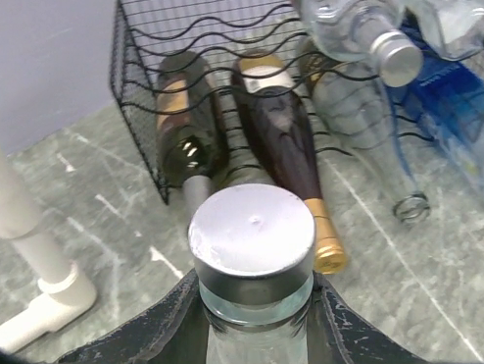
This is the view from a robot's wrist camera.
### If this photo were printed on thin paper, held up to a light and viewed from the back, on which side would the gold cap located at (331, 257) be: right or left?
left

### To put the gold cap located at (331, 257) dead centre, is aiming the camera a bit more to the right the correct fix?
yes

